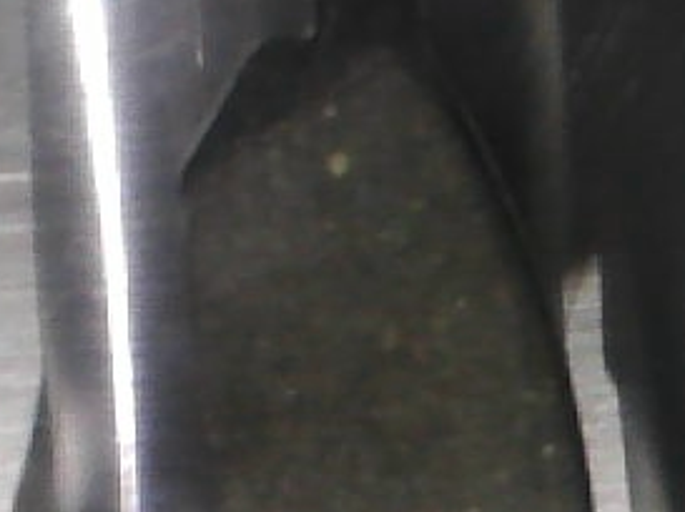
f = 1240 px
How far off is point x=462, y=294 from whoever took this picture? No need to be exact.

approx. 11 cm

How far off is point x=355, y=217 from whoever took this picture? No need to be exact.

approx. 11 cm

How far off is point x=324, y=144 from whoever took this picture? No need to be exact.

approx. 11 cm

